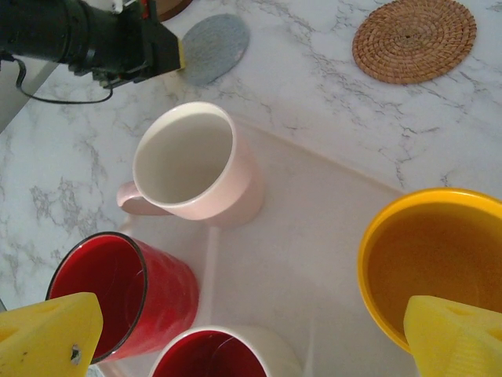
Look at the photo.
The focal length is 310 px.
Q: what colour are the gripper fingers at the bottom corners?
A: They're yellow.
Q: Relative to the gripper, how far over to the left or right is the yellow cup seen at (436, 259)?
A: Right: 0.130 metres
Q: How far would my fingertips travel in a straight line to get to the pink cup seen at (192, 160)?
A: 0.189 metres
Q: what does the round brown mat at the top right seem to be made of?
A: It looks like woven wicker or rattan.
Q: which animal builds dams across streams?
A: a beaver
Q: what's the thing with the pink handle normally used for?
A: drinking hot drinks
